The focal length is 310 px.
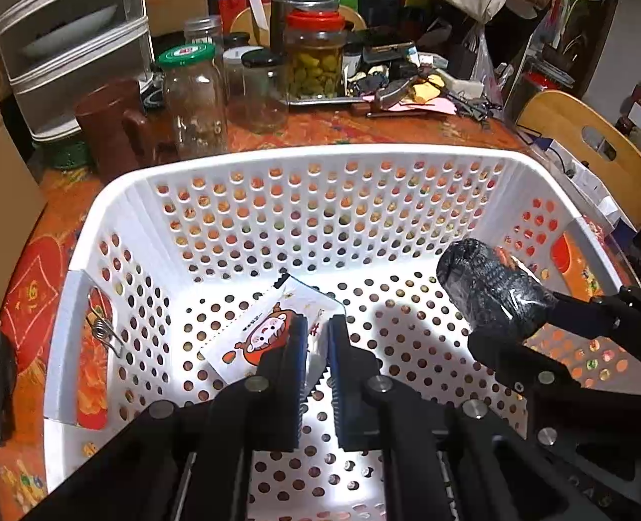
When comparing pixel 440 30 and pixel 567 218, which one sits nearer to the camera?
pixel 567 218

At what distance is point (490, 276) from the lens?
133 millimetres

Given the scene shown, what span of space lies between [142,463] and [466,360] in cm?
23.0

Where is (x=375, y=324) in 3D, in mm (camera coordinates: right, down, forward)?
(42, 50, 231)

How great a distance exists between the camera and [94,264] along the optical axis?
12.2 cm

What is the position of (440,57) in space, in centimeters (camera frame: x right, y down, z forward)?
(27.9, -46.0, 55.1)

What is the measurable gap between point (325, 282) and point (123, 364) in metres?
0.164

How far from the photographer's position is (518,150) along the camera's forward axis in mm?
429

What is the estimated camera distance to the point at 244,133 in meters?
0.389

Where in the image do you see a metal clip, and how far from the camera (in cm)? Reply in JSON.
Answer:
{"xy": [104, 328], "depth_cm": 12.6}

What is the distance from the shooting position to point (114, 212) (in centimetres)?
14.2

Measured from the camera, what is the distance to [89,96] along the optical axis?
0.823 ft

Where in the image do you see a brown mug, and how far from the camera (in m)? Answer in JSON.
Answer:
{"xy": [109, 124], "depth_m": 0.249}

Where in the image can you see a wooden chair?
(592, 149)

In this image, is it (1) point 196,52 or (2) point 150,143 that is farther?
(2) point 150,143

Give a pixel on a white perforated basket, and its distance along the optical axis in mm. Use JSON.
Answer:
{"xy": [139, 222], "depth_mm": 164}

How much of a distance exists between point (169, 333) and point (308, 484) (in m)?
0.147

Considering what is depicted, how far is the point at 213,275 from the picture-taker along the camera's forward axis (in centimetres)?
23.3

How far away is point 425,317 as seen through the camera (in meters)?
0.235

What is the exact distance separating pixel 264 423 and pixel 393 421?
0.032 meters

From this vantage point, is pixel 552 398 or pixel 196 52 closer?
pixel 552 398
